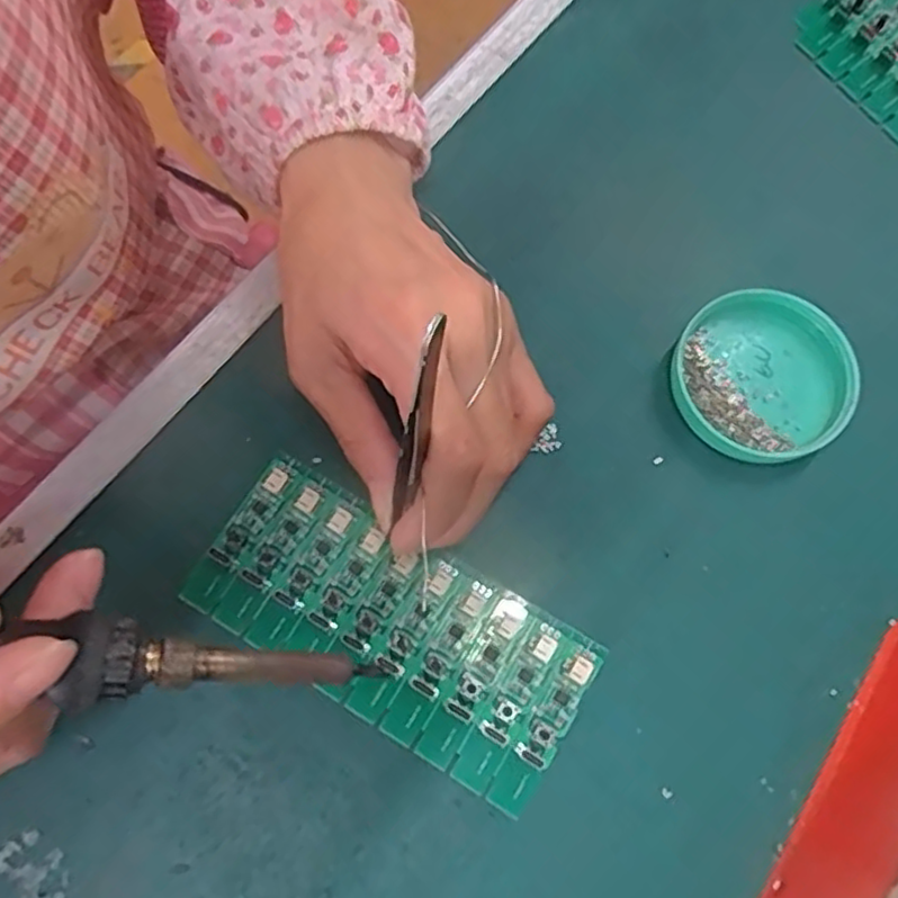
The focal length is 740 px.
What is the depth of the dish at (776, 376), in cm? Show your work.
Edge pixels: (668, 376), (860, 377)
Physical size ≈ 7.3 cm
Apparent size = √((860 − 668)² + (377 − 376)²) = 192 px
Depth = focal length × physical size ÷ apparent size = 740 × 7.3 ÷ 192 = 28.1 cm
